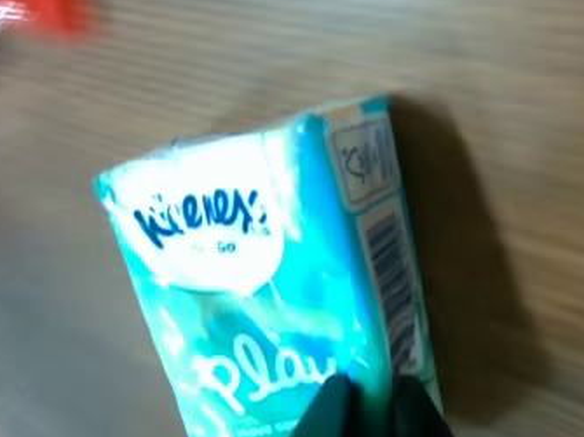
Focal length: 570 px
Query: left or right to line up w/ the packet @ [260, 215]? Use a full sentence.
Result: The side of the gripper that the packet @ [260, 215] is on is the left.
